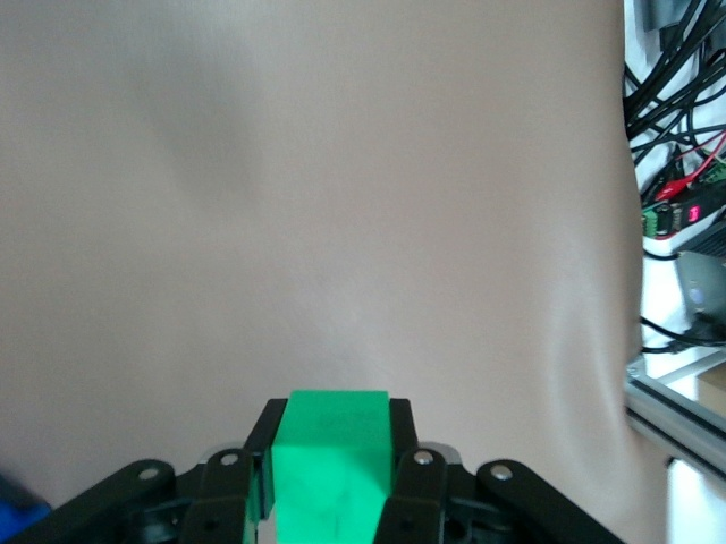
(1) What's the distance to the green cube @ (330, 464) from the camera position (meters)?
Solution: 0.123 m
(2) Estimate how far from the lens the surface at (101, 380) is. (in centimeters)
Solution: 32.4 cm
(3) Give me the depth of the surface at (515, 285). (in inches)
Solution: 15.2 in
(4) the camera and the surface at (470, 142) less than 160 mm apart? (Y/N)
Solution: N
